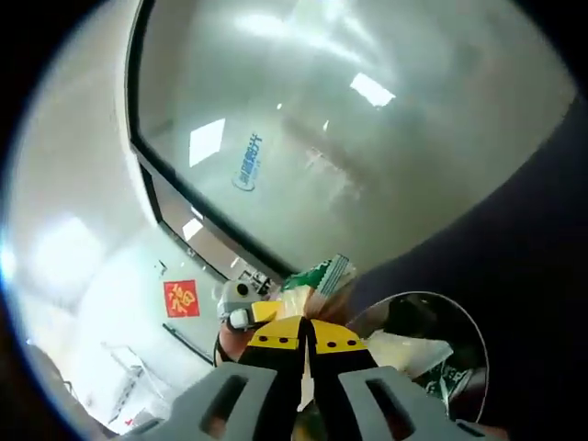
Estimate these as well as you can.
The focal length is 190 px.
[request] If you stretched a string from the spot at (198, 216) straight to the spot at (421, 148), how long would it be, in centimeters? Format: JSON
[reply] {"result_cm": 96.3}
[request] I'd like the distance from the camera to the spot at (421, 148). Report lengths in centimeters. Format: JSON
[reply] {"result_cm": 32.8}
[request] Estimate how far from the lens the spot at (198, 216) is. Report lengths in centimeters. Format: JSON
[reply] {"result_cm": 88.0}
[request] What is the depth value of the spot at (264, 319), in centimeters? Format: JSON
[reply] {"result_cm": 25.2}
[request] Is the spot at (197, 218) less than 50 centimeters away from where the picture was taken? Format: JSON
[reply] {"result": false}
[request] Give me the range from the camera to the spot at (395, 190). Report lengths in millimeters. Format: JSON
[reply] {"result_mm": 420}
